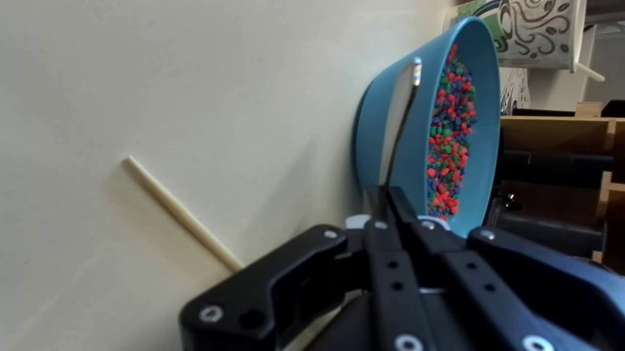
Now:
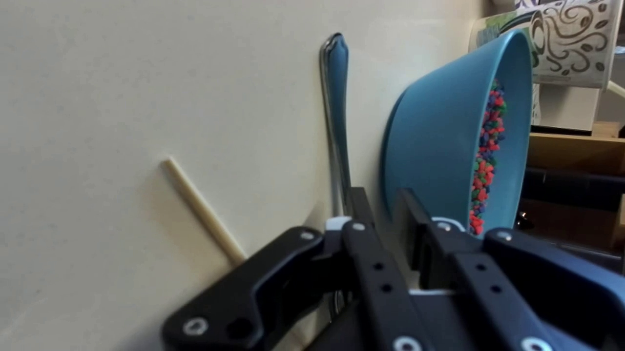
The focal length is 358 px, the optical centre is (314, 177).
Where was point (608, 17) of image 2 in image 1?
[569, 0]
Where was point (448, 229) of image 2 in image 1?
on the gripper
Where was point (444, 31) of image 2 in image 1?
[413, 21]
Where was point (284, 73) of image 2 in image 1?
[245, 69]
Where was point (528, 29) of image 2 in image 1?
[496, 15]
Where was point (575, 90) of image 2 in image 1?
[563, 72]
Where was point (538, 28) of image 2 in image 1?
[505, 14]
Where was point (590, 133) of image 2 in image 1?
[573, 114]
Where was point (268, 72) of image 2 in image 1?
[229, 69]
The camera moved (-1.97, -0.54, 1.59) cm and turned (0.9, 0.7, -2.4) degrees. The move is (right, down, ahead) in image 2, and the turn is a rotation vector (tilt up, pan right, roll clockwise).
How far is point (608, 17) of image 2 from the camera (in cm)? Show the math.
Match in image 1: (569, 0)
Lens distortion: small
With the camera's turn undone = (569, 0) rotated by (-0.9, -0.7, 2.4) degrees = (568, 19)
Parallax in x = 568 - 608 = -40 px
Pixels from centre = 568 - 314 = 254 px
Depth = (focal length × move right - pixels from centre × move ahead) / parallax = (358 × (-1.97) - 254 × 1.59) / (-40) = (-705.26 - 403.86) / (-40) = -1109.12 / (-40) = 27.7 cm
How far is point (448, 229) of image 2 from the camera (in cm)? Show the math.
Match in image 1: it moves with the camera, so can't triangulate
Estimated depth ≈ 12.5 cm
